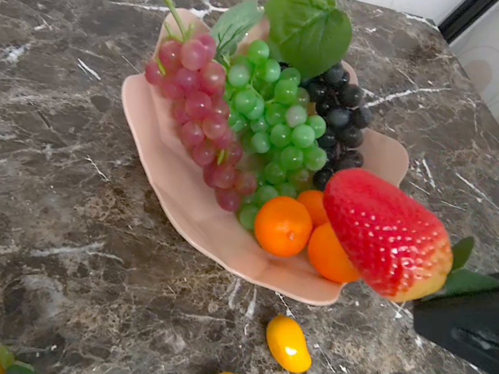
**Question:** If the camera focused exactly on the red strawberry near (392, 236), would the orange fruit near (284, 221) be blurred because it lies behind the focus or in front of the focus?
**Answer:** Behind the focus

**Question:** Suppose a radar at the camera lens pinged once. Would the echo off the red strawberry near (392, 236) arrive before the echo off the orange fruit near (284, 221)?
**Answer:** Yes

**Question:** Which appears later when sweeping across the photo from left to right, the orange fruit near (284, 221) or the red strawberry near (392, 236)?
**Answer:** The red strawberry

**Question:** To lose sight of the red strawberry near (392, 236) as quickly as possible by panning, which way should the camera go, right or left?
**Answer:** Left

